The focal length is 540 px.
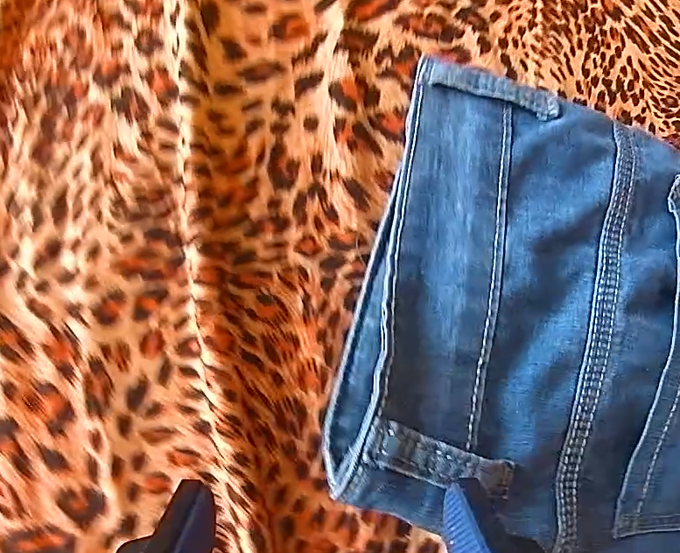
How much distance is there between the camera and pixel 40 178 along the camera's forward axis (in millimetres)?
215

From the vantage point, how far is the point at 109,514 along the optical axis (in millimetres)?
192

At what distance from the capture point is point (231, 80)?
0.743ft

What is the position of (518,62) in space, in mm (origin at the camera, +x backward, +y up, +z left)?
(-238, 106, -86)

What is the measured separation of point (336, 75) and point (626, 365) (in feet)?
0.563

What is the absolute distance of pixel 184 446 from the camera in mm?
200

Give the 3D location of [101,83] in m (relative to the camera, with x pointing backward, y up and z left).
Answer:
(-0.221, 0.092, 0.107)

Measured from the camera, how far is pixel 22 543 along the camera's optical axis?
7.30 inches

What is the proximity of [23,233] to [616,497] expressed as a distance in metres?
0.278

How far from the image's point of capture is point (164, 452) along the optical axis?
19.9 centimetres

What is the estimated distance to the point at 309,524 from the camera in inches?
7.83

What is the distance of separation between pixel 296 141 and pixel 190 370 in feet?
0.341

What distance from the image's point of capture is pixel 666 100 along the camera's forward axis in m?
0.244

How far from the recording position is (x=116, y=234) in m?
0.211

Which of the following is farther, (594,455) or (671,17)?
(671,17)

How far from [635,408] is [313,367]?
133 millimetres

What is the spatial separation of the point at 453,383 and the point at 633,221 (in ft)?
0.341

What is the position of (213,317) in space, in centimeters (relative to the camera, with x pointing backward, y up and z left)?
(-20.8, -1.6, 5.0)

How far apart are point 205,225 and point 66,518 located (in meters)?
0.137
